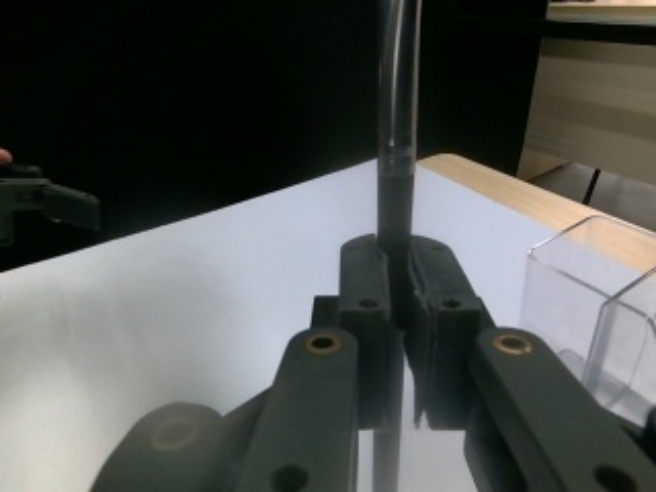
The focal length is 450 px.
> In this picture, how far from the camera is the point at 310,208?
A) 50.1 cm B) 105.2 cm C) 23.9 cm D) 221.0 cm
A)
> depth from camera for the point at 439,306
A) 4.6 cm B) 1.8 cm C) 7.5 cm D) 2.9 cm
C)
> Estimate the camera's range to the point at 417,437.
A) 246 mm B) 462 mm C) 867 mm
A)
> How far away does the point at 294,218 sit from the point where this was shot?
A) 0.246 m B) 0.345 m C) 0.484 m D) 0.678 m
C)
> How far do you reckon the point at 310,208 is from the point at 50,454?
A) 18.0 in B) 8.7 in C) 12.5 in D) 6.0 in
C)
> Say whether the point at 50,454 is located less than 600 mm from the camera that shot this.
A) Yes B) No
A)
